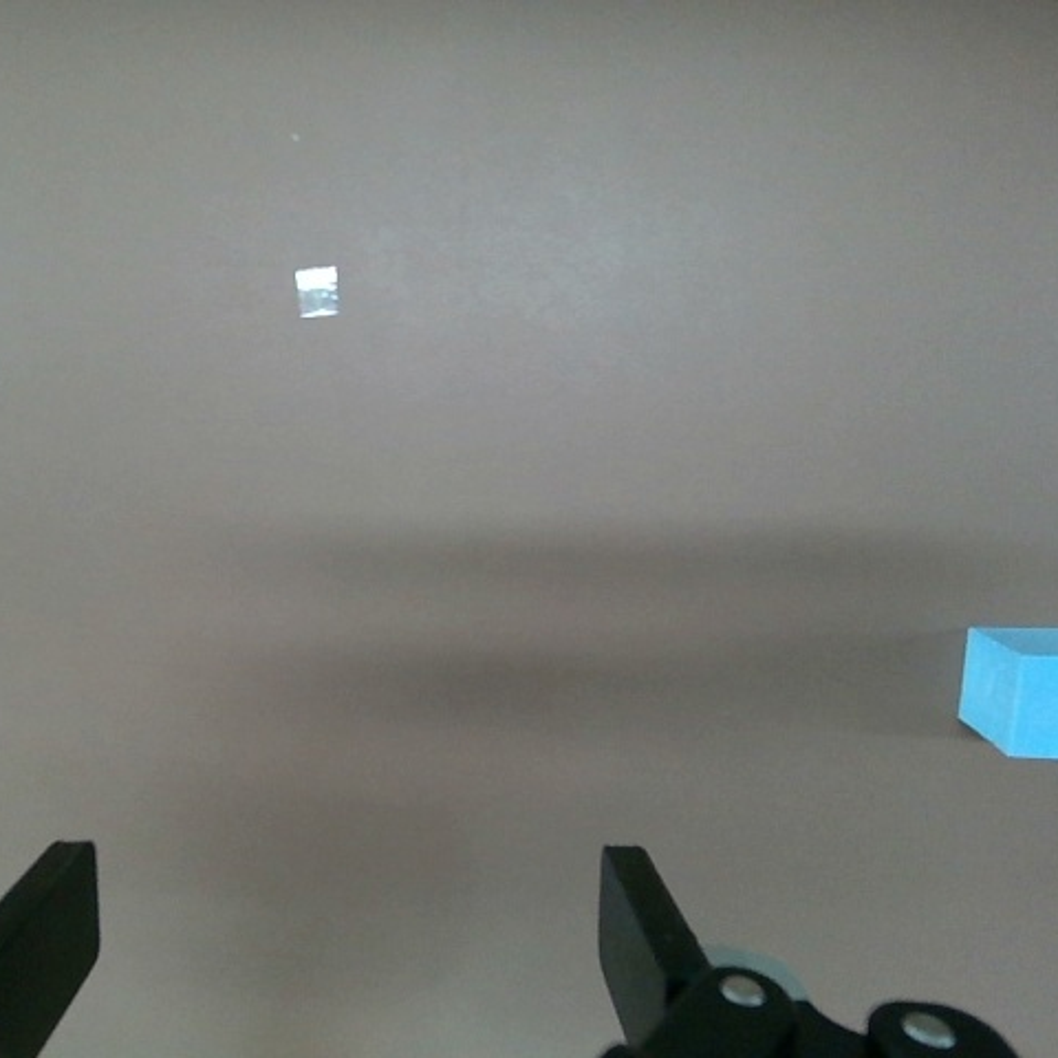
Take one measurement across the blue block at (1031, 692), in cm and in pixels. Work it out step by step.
Physical size: about 7.5 cm
Opposite edges: (1031, 629), (1031, 757)
Apparent size = 757 - 629 = 128 px
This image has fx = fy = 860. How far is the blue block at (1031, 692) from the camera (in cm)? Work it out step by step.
Depth = focal length * physical size / apparent size = 860 * 7.5 / 128 = 50.4 cm
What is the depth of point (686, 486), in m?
0.528
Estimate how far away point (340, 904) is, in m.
0.618
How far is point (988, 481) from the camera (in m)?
0.505
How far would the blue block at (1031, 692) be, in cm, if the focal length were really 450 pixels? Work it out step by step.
Depth = focal length * physical size / apparent size = 450 * 7.5 / 128 = 26.4 cm
